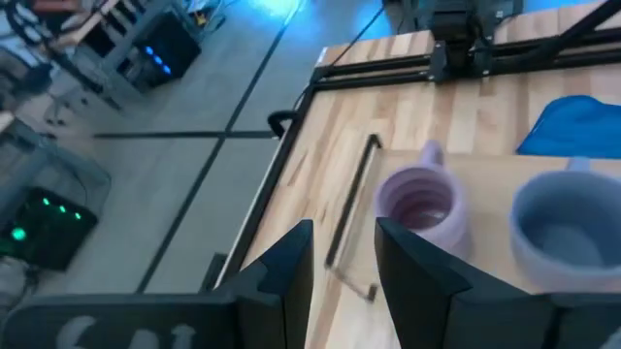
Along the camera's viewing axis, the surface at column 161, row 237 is 2.05 m out.
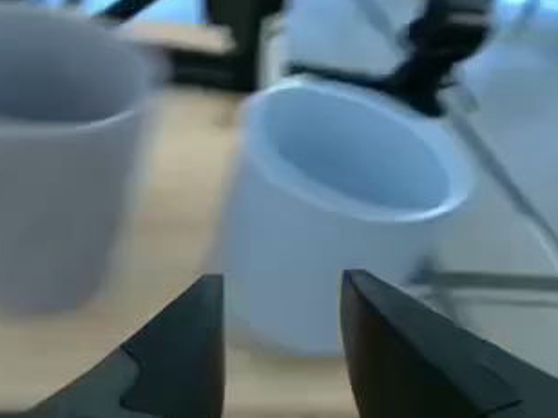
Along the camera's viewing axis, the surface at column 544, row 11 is 4.06 m out.
